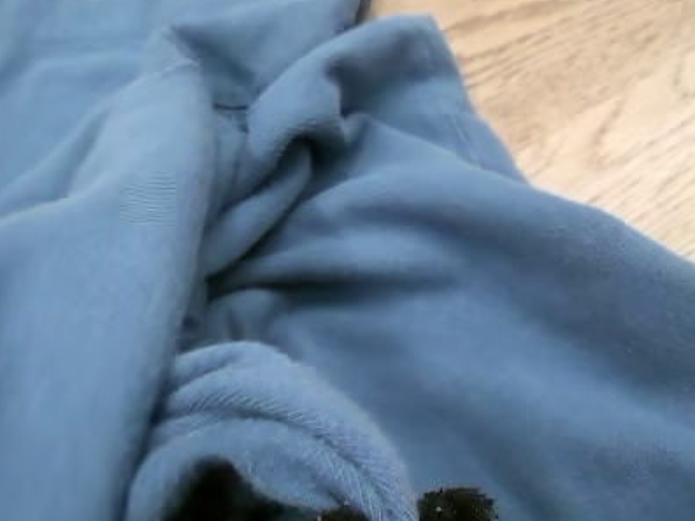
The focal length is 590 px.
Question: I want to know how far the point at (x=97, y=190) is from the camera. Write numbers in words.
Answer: one hundred thirty-eight millimetres

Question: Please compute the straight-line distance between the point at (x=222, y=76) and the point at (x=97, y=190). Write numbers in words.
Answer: seventy-nine millimetres

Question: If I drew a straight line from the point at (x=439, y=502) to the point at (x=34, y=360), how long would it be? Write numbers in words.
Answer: seventy-eight millimetres

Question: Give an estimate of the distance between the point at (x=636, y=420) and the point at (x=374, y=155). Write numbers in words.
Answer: one hundred one millimetres

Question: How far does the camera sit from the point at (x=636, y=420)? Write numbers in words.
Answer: one hundred thirty-two millimetres

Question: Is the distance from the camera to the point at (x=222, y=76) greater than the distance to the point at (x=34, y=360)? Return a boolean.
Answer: true

